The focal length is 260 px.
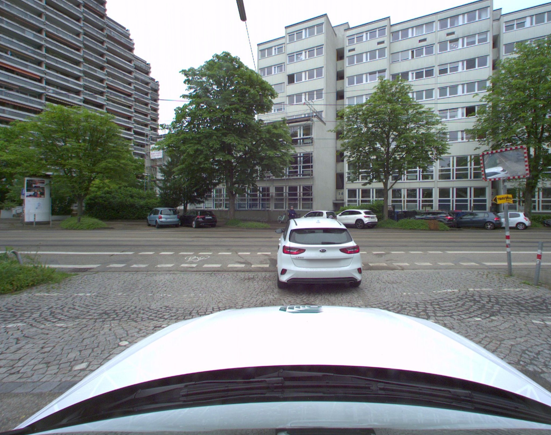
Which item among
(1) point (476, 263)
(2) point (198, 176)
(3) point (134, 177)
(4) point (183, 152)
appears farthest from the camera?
(3) point (134, 177)

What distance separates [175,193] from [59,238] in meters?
13.1

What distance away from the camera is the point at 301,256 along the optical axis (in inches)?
198

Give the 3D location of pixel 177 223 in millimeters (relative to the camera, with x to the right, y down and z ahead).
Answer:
(-7680, 468, 21432)

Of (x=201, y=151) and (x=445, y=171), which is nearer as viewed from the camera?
(x=201, y=151)

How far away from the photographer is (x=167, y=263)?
8297 millimetres

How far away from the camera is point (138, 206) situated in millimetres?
27803

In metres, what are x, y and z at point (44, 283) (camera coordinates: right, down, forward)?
(-5.02, 1.40, 6.22)

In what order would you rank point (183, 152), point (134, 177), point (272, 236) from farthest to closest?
point (134, 177), point (183, 152), point (272, 236)

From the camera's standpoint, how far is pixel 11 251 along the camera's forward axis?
20.0ft

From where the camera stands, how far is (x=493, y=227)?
62.9 feet

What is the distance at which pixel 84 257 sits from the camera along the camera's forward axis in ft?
30.5

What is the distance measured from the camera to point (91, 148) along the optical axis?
77.6ft

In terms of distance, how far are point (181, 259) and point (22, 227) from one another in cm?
2091

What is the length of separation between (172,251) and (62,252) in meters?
3.85

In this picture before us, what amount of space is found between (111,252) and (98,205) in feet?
70.4

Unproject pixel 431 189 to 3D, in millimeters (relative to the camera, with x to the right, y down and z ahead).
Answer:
(20511, -3615, 32138)

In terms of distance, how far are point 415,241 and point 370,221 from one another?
27.7 ft

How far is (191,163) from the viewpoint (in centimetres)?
2235

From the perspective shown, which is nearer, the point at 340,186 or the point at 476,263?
the point at 476,263

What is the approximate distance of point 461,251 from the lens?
30.1 feet

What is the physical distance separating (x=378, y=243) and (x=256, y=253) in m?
5.68
